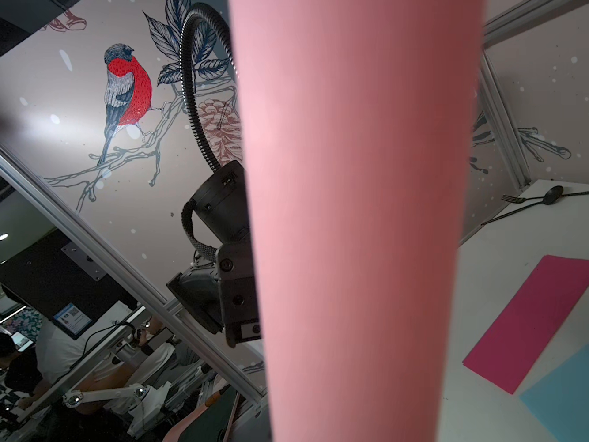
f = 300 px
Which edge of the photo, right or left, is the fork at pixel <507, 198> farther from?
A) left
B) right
A)

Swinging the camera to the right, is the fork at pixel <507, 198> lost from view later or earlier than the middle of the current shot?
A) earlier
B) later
B)

